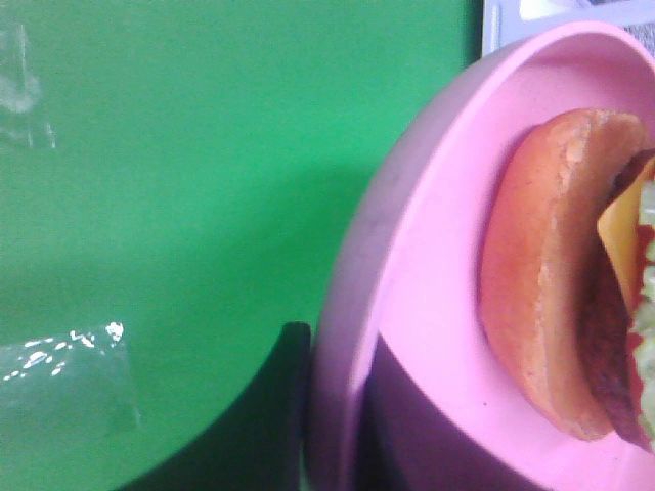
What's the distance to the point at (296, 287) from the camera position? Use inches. Depth: 12 in.
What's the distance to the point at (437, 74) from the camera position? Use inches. Depth: 14 in.
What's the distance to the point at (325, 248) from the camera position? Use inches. Depth: 12 in.
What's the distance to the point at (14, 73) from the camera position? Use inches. Depth: 8 in.
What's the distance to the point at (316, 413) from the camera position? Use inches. Depth: 4 in.
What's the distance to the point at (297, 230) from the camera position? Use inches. Depth: 12 in.
